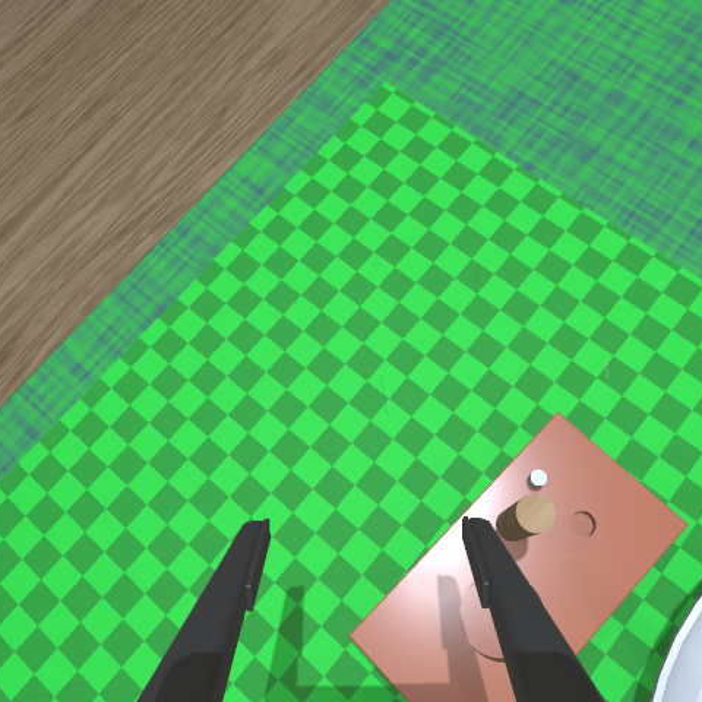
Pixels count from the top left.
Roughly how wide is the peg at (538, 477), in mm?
~5 millimeters.
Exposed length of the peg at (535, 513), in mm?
~45 millimeters.
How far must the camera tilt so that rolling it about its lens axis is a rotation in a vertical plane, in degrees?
~71°.
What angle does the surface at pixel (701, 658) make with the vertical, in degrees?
~61°.
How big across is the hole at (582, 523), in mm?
~8 millimeters.
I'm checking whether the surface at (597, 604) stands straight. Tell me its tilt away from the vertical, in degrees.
~90°.
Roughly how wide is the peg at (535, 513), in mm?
~10 millimeters.
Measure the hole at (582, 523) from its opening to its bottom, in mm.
~4 millimeters.
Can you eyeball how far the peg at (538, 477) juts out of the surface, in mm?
~8 millimeters.
